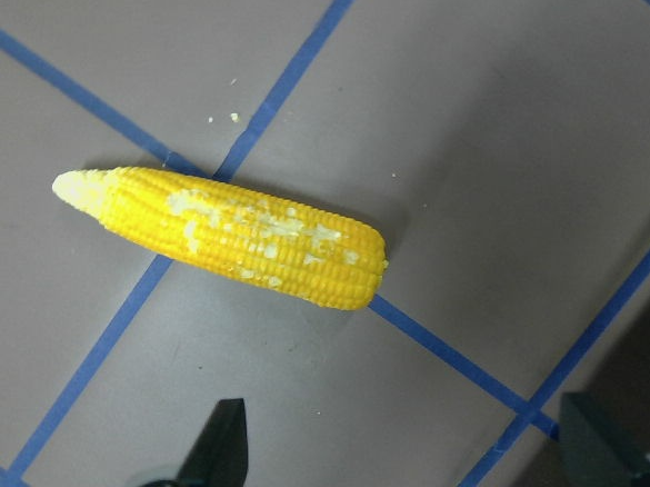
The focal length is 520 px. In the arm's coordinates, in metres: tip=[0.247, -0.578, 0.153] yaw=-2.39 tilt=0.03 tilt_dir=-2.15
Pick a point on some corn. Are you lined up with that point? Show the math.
Corn: pixel (252, 237)
Going straight down, the gripper lands at: (374, 288)
Error right in the image ≈ -0.064 m
Error up in the image ≈ 0.040 m
Image right, in the arm's axes = (cos(yaw), sin(yaw)) = (cos(-2.39), sin(-2.39)) = (-0.731, -0.683)
Image up, in the arm's axes = (-sin(yaw), cos(yaw)) = (0.683, -0.731)
Move = error right × image right + error up × image up = -0.064 × (-0.731, -0.683) + 0.040 × (0.683, -0.731) = (0.074, 0.014) m
Target = tip + move = (0.247, -0.578) + (0.074, 0.014) = (0.321, -0.564) m
Length of the move = √(0.074² + 0.014²) = 0.075 m
Lined up (within 0.02 m)? 0.075 ≥ 0.02, so no
